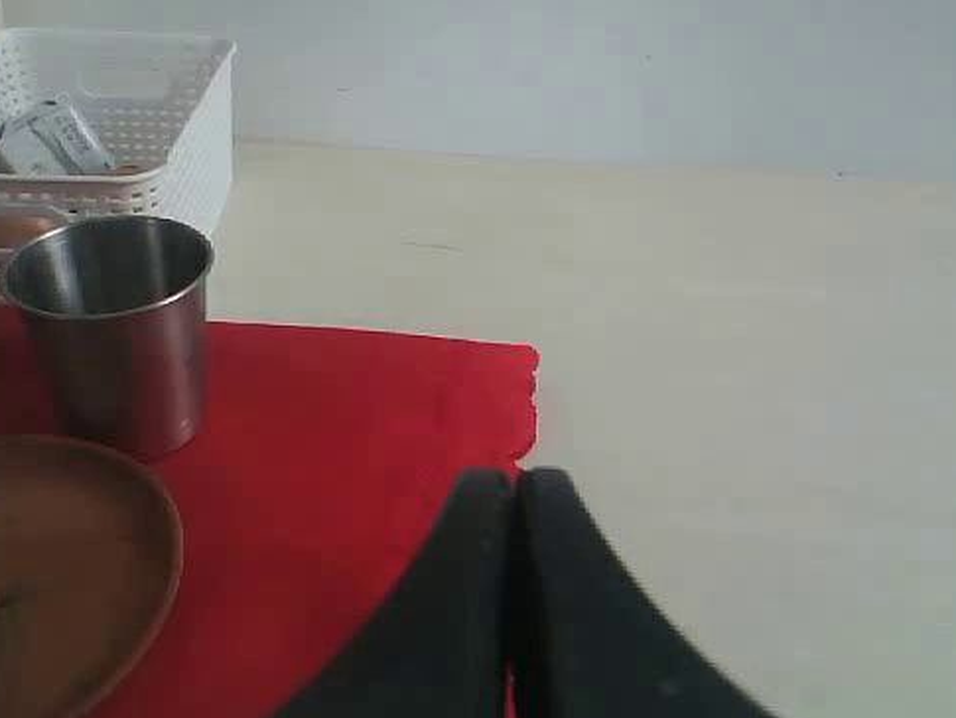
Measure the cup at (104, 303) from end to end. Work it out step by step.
Real size ≈ 9.3 cm
Endpoints: (97, 440), (109, 217)
Size in the image = √((109 − 97)² + (440 − 217)²) = 223 px
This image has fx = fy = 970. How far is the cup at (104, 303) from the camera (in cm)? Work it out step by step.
Depth = focal length × real size ÷ size in the image = 970 × 9.3 ÷ 223 = 40.5 cm
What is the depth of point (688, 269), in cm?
57.5
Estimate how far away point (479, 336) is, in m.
0.504
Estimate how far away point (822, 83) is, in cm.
66.0
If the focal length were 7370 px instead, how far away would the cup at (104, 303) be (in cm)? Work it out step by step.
Depth = focal length × real size ÷ size in the image = 7370 × 9.3 ÷ 223 = 307.4 cm
